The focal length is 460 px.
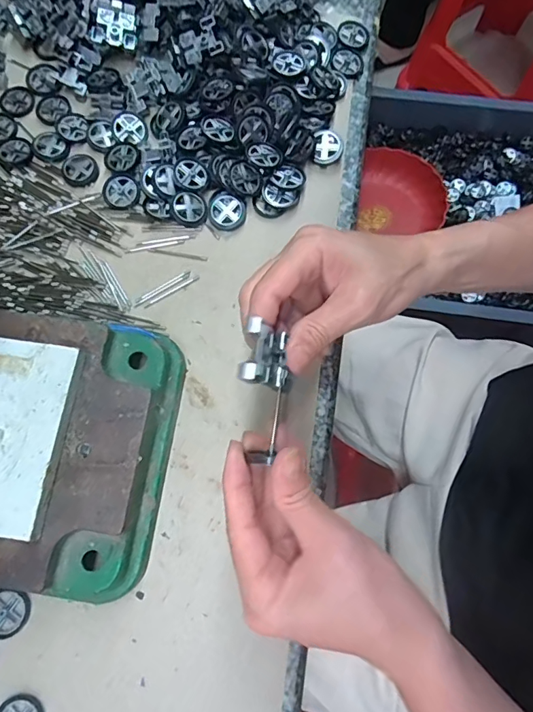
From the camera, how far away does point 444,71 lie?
1083mm

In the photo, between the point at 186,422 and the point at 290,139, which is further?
the point at 290,139

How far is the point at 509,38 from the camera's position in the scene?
121.4cm

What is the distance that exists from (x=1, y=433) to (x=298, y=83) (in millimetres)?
330

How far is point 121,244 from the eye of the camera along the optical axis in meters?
0.347

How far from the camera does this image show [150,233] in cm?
34.9

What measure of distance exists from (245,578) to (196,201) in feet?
0.847

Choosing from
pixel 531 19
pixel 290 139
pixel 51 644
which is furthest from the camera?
pixel 531 19

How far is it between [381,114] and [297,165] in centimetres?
64.2

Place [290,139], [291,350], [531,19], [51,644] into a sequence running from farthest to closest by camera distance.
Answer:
[531,19]
[290,139]
[51,644]
[291,350]

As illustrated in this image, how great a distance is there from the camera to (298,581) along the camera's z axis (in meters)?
0.213

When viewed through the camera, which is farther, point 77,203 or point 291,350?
point 77,203

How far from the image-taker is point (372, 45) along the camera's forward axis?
0.393 meters

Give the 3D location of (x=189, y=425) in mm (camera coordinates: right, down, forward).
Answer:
(-51, 46, 310)

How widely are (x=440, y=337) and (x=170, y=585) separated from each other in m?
0.391

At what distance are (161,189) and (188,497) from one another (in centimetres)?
22.1

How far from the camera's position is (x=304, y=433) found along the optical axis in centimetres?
30.8

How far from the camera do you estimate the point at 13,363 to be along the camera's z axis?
0.269 metres

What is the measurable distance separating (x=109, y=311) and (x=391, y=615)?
255 millimetres

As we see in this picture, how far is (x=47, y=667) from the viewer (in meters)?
0.273

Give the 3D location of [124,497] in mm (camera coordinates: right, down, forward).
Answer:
(-80, 79, 260)

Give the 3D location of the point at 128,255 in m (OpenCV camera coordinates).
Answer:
(-0.102, -0.074, 0.344)

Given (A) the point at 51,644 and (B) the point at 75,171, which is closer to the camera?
(A) the point at 51,644
